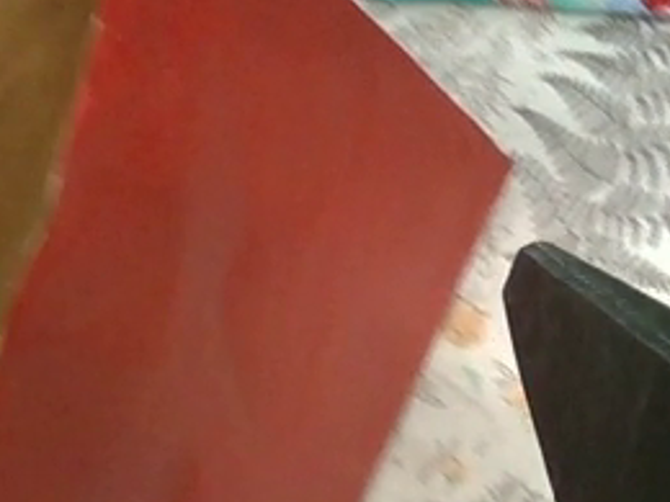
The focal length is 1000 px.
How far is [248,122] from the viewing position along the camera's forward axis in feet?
0.817

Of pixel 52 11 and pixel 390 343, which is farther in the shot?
pixel 390 343

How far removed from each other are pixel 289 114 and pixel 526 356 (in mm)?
133

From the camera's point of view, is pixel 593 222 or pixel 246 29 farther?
pixel 593 222

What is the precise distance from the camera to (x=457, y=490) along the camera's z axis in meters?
0.412

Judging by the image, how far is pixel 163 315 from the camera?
243mm

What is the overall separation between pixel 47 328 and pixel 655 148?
0.934 ft

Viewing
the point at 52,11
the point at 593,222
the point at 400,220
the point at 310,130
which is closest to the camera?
the point at 310,130

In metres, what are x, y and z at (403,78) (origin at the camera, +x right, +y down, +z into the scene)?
(0.022, -0.057, 0.328)

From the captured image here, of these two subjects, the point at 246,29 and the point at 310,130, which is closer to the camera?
the point at 246,29

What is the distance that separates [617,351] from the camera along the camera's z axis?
0.118 metres

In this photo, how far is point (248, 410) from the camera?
0.306m

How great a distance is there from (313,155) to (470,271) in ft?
0.537

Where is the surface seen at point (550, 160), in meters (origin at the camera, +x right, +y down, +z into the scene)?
(0.089, -0.039, 0.429)

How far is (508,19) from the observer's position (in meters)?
0.453

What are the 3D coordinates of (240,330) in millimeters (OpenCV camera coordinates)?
(-27, 22, 283)

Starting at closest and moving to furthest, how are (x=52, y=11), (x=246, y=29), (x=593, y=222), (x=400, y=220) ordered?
(x=246, y=29), (x=52, y=11), (x=400, y=220), (x=593, y=222)

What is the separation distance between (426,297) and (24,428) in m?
0.214

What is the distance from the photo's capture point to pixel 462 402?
42.0 centimetres

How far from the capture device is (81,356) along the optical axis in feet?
0.724

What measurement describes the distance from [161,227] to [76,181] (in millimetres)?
35

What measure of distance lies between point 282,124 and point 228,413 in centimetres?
8.7

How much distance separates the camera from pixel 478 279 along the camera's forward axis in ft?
1.412
